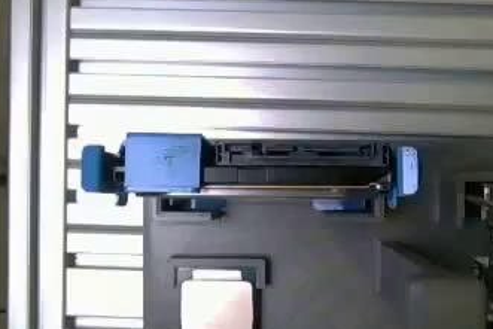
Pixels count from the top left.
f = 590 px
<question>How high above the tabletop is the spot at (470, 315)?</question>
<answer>14.7 cm.</answer>
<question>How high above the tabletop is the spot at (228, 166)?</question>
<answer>15.7 cm.</answer>
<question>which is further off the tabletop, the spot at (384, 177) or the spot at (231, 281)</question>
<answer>The spot at (384, 177).</answer>
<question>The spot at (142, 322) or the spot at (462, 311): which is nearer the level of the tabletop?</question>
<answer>The spot at (142, 322).</answer>
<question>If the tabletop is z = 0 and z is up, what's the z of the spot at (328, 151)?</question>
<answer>15.7 cm.</answer>
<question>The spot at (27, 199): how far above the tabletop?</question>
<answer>0.0 cm.</answer>
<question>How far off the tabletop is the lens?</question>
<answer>36.2 cm.</answer>
